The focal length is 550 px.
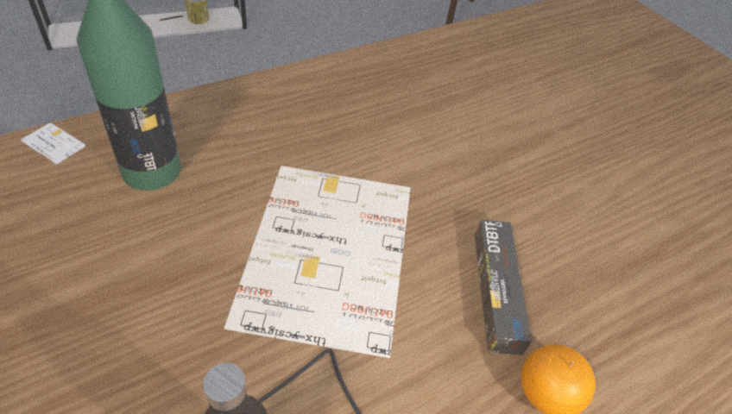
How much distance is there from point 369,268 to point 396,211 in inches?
4.59

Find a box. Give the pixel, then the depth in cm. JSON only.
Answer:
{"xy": [501, 289], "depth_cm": 72.6}

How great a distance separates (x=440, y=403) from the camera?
65.6cm

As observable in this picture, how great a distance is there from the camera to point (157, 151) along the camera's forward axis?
784mm

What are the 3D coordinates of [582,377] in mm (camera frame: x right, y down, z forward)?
(240, 189, 615)

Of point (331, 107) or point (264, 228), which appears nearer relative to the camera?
point (264, 228)

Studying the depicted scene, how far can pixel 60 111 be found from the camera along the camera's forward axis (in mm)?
1868

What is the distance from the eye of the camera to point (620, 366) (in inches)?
27.96

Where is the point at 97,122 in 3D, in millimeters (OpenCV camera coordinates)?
(-443, -140, 916)

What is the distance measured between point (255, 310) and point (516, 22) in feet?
3.007

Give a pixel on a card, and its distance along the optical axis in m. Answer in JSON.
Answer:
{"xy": [53, 143], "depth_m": 0.873}

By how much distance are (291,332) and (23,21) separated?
2.140 metres

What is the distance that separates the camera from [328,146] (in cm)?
93.1

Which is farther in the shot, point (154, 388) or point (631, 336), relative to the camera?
point (631, 336)

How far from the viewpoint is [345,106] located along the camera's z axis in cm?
100.4

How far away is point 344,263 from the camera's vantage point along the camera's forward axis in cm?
77.5

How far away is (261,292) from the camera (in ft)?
2.400

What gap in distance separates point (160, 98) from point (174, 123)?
19.4 centimetres

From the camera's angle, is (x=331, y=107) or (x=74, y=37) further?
(x=74, y=37)
